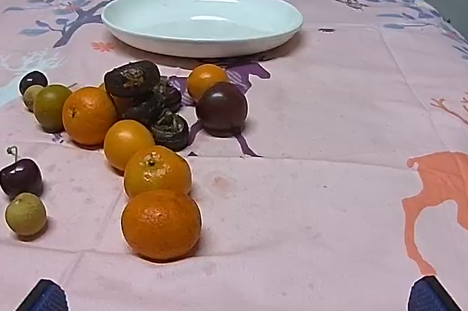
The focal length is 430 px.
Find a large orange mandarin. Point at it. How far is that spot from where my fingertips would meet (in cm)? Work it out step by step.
Where the fingertips would meet: pixel (243, 280), depth ≈ 12.9 cm
Large orange mandarin: pixel (162, 223), depth ≈ 21.7 cm
Forward = object depth - fingertip depth = 21.7 - 12.9 = 8.8 cm
Right of the fingertips ≈ -4.2 cm
Down from the fingertips ≈ -0.5 cm
Straight-line distance = √(forward² + right² + down²) = √(8.8² + (-4.2)² + (-0.5)²) = 9.8 cm
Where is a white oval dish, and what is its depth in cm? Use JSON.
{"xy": [177, 21], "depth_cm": 56.4}
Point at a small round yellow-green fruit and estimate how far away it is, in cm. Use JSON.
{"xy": [27, 217], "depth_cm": 23.0}
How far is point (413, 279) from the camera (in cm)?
22.5
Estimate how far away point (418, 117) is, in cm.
37.7
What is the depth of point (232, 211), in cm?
26.9
